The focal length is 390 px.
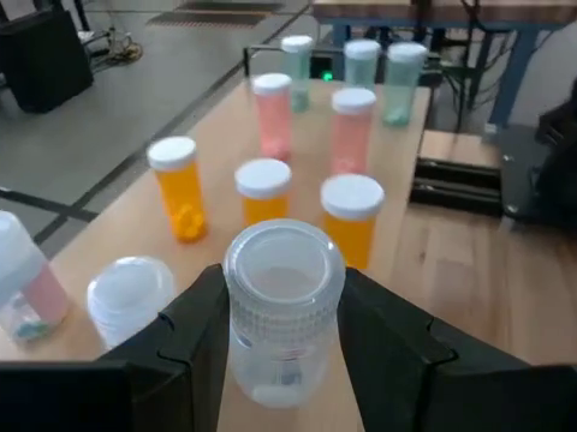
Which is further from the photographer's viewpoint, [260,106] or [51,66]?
[51,66]

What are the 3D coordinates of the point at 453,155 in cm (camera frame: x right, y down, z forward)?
(22.7, -8.4, 56.0)

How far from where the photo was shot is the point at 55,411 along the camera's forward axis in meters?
0.033

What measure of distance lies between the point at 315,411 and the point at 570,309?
12.83 inches

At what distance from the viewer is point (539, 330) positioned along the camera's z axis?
36.2 cm

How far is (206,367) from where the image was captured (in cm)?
6.9

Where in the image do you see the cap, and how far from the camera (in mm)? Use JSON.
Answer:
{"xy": [280, 259], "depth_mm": 105}

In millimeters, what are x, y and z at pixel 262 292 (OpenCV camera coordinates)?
(-7, 19, 98)

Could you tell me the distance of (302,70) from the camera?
363 millimetres

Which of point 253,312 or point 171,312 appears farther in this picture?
point 253,312

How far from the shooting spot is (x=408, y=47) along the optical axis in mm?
319

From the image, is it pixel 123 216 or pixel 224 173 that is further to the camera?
pixel 224 173

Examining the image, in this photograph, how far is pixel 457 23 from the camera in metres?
1.258

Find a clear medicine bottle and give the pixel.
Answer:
(280, 305)

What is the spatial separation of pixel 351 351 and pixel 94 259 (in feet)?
0.660

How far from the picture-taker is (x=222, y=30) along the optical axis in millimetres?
4174

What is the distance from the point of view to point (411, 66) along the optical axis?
0.316 metres

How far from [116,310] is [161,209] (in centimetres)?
14.9

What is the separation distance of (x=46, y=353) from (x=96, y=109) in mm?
3054
